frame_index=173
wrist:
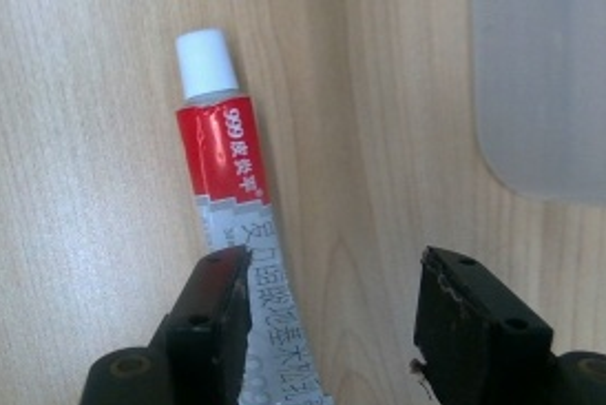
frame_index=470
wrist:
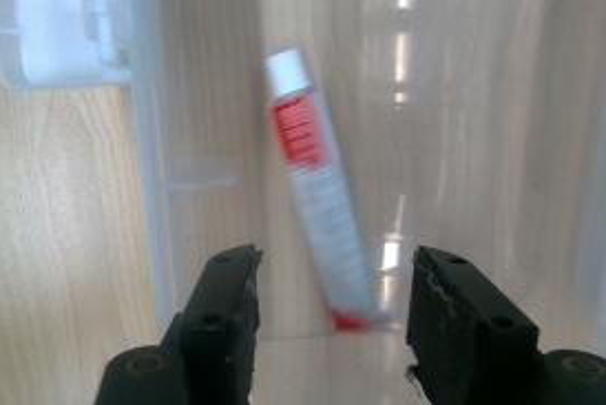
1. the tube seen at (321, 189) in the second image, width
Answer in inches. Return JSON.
{"answer_in": 0.9}
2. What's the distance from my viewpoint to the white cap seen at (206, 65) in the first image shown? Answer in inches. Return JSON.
{"answer_in": 4.9}
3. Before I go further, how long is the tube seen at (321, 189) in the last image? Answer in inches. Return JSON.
{"answer_in": 5.2}
